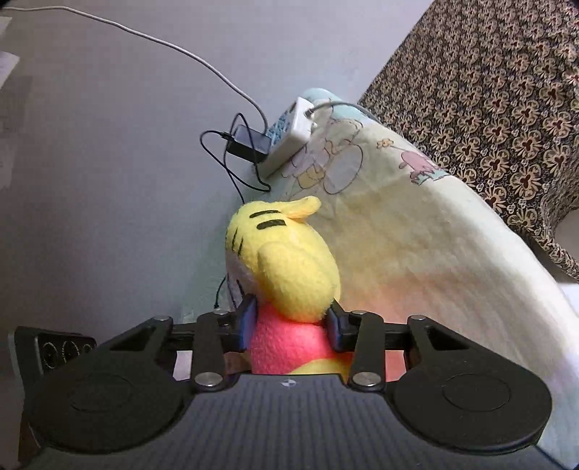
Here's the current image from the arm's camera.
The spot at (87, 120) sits 48 cm from the camera.
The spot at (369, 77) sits 54 cm from the camera.
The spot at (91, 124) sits 48 cm from the camera.
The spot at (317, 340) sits 11 cm from the camera.
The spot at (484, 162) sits 24 cm from the camera.
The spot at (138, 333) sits 8 cm from the camera.
